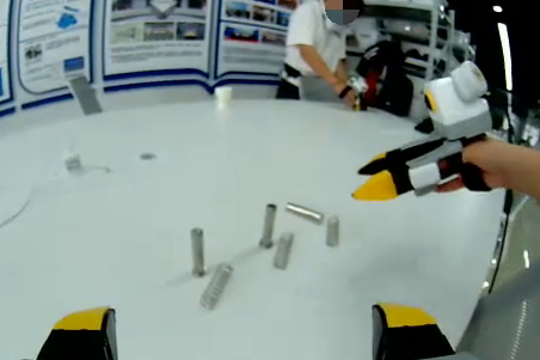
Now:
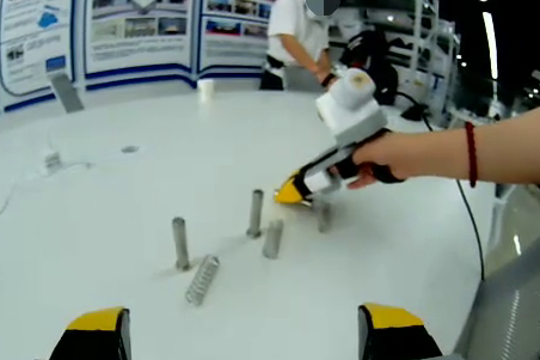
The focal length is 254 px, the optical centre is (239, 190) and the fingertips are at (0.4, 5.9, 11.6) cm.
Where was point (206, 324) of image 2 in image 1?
[217, 329]
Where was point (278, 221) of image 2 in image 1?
[289, 234]
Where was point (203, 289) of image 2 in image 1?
[217, 295]
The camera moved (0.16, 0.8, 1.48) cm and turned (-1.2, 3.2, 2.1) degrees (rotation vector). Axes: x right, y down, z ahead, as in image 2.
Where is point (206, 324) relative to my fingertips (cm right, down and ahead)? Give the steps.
Same point in image 1: (217, 329)
Lens distortion: too large to triangulate
Depth by eye ≈ 18.9 cm
Right of the camera ≈ -2.8 cm
Down from the camera ≈ 11.2 cm
From the fingertips = (right, down, depth) - fingertips = (-2.8, 11.2, 18.9) - (0.4, 5.9, 11.6) = (-3.2, 5.3, 7.3) cm
Would closing now pinch that exact spot? no
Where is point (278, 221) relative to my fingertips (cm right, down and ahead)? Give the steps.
Same point in image 1: (289, 234)
Lens distortion: small
With the camera's turn undone = (289, 234) rotated by (1.2, -3.2, -2.1) degrees = (276, 227)
Disparity in y = 227 - 221 = 6 px, too small to triangulate
Depth by eye ≈ 30.3 cm
Right of the camera ≈ 4.8 cm
Down from the camera ≈ 3.8 cm
From the fingertips = (right, down, depth) - fingertips = (4.8, 3.8, 30.3) - (0.4, 5.9, 11.6) = (4.4, -2.1, 18.7) cm
Would closing now pinch that exact spot? no
